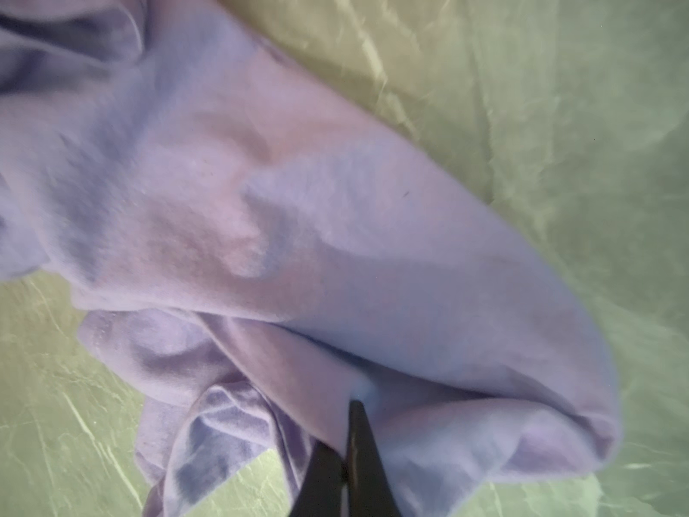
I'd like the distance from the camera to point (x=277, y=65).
5.5 inches
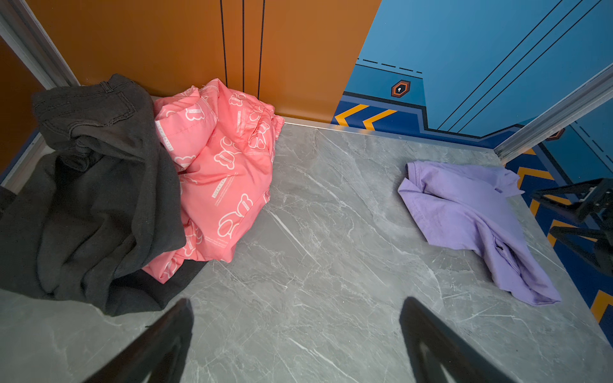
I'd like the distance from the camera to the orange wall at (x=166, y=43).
16.6 inches
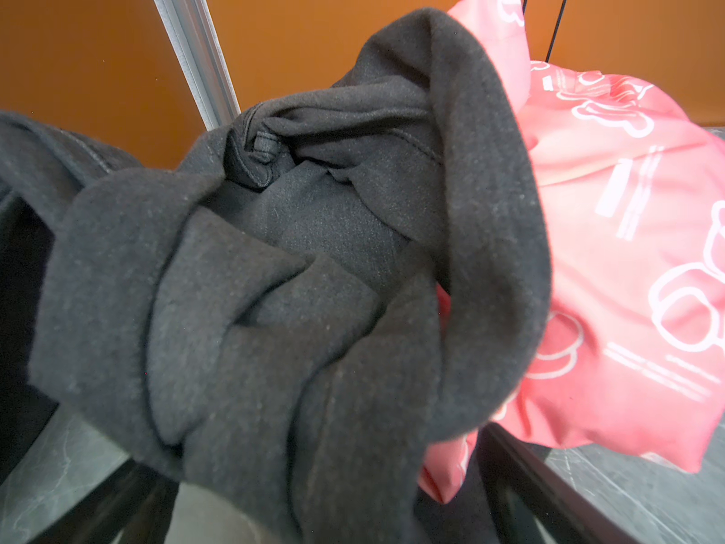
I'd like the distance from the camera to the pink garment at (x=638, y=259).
5.2 inches
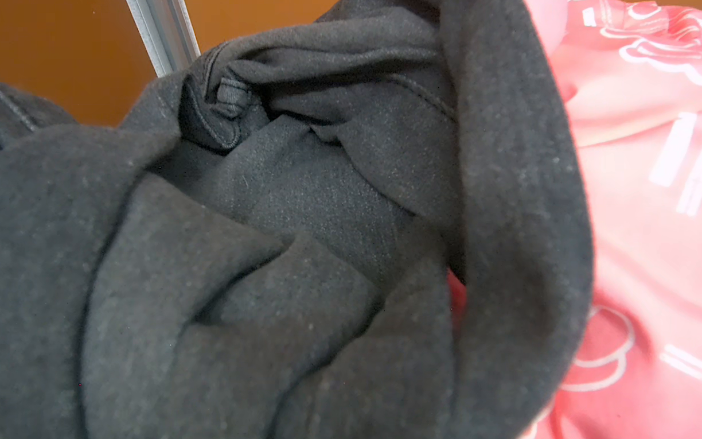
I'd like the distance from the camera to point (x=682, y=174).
5.6 inches
